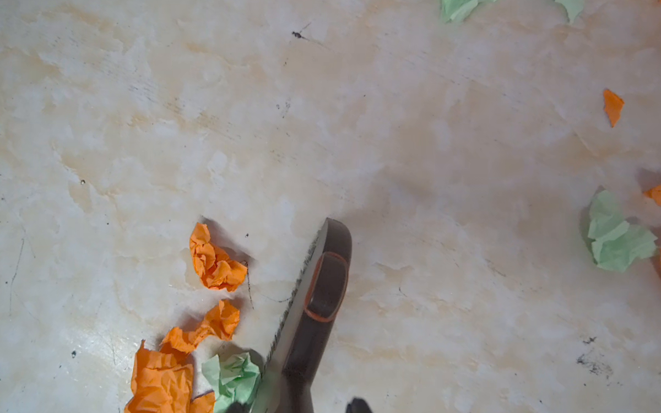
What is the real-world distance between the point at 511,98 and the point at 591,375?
204mm

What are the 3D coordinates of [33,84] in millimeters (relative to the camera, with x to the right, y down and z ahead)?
(-245, -94, 285)

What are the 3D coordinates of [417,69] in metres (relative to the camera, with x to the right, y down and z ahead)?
(0.068, -0.103, 0.308)

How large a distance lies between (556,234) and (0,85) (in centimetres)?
45.9

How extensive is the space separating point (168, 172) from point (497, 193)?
259 millimetres

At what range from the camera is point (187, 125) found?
291 millimetres

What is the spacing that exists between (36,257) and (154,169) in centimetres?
11.3

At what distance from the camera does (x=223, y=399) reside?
0.272 metres

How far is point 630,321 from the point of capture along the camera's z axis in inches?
11.74

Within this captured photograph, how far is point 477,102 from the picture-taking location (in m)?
0.308

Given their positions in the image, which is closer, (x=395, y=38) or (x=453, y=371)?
(x=453, y=371)

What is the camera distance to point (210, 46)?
0.980ft

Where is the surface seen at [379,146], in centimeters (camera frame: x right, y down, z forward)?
(3.7, -4.5, 29.9)

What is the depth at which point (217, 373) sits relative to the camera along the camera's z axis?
274 millimetres

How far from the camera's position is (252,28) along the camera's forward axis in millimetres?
302

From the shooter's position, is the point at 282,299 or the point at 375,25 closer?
the point at 282,299

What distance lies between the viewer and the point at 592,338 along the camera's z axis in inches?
11.60

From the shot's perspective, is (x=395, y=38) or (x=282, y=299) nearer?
(x=282, y=299)

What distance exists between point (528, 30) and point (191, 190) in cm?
29.7

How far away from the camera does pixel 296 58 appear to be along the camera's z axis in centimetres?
30.2

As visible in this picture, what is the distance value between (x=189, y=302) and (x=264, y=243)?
0.072 metres
